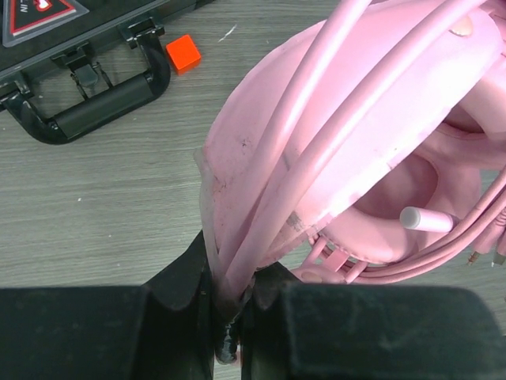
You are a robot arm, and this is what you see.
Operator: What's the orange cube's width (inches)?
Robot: About 1.1 inches
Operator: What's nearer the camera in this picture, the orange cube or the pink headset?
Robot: The pink headset
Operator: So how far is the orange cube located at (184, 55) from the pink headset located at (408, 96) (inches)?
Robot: About 10.6 inches
